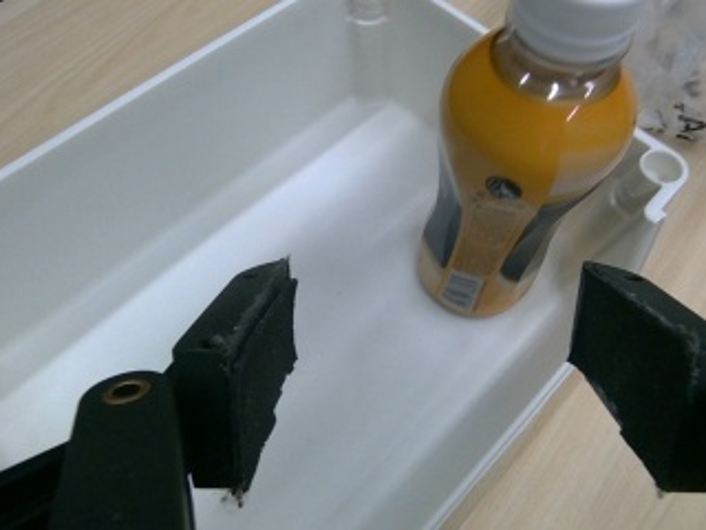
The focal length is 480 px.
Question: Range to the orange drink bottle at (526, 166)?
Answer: 0.13 m

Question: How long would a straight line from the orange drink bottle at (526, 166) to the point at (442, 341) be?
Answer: 0.12 m

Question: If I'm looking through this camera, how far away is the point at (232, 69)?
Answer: 0.23 m

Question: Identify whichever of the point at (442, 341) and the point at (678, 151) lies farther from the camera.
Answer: the point at (678, 151)

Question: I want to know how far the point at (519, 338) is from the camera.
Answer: 0.24 m

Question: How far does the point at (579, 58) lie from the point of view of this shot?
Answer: 0.11 m

